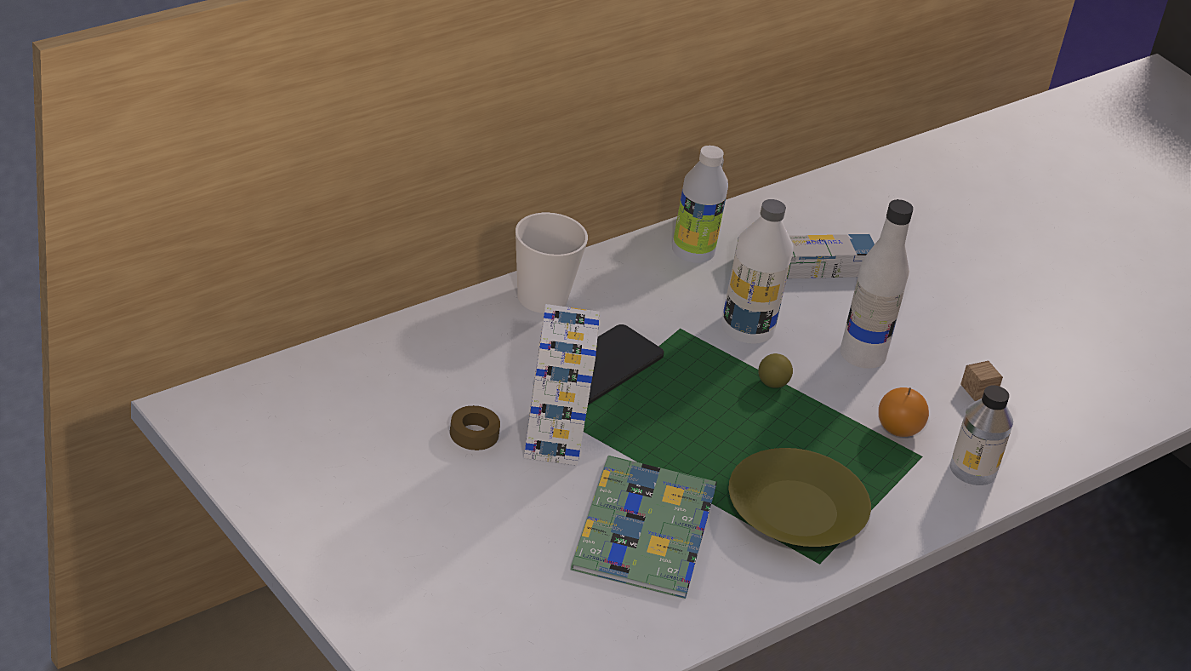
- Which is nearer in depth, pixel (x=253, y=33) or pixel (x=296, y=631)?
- Looks like pixel (x=253, y=33).
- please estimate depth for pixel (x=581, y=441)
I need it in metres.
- It's 2.63 meters away.
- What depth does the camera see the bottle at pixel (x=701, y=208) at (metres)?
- About 2.94 meters.
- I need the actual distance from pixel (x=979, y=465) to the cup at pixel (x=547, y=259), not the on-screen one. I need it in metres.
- Around 0.58 meters, point to point.
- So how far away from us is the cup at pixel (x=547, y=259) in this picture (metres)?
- That's 2.80 meters.
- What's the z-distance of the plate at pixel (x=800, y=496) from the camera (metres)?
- It's roughly 2.65 meters from the lens.
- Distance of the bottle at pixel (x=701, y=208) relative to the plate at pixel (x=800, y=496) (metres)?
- 0.47 meters
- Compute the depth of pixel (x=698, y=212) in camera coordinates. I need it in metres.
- Roughly 2.95 meters.
